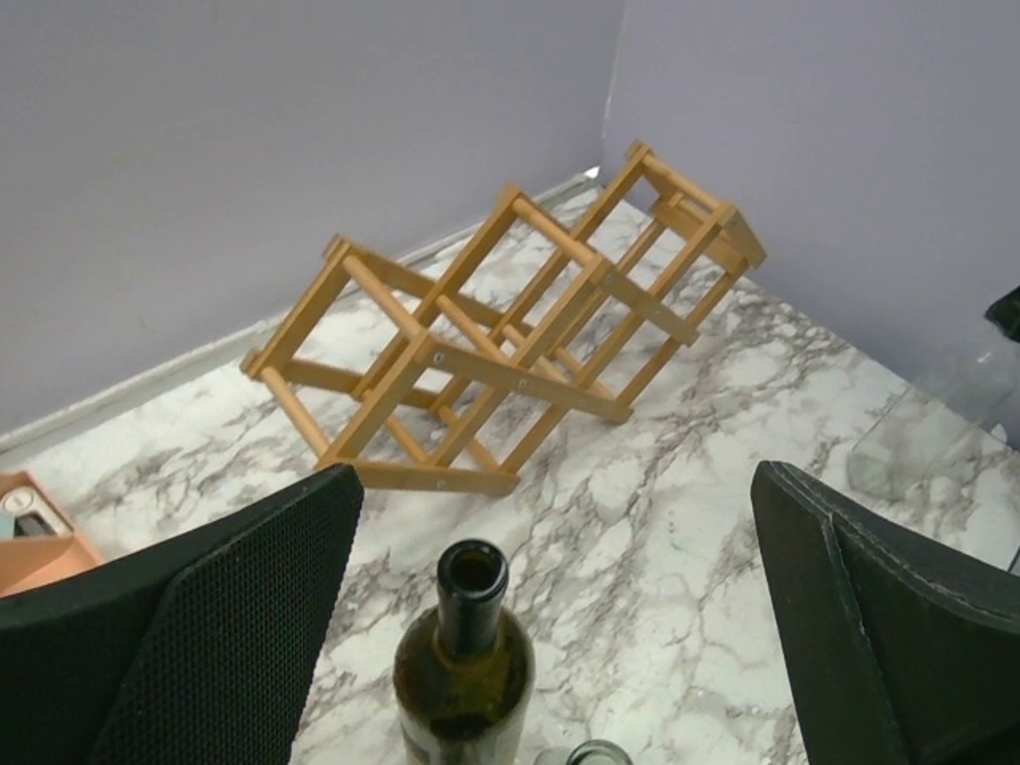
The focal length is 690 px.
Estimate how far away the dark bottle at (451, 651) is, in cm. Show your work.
Physical size ≈ 6.9 cm
Opposite edges: (397, 651), (533, 651)
Size in pixels = 533 − 397 = 136 px
Distance = focal length × physical size / size in pixels = 690 × 6.9 / 136 = 35.0 cm
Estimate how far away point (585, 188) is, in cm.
102.6
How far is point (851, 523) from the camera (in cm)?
10.5
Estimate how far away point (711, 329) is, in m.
0.85
